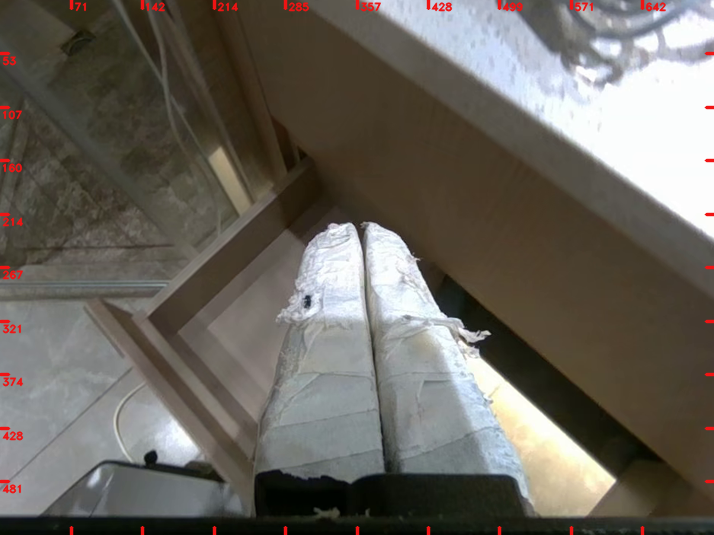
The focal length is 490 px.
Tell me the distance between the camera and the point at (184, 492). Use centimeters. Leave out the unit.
78.8
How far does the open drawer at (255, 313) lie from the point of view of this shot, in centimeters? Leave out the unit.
87.1
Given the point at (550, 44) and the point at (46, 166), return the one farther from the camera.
point at (46, 166)
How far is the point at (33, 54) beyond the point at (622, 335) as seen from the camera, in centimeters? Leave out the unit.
92.8
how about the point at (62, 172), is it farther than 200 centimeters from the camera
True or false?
false
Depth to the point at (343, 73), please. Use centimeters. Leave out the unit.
44.9
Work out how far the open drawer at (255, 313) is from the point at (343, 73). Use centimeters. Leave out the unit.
52.3
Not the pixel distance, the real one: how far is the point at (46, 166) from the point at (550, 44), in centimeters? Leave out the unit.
134.1
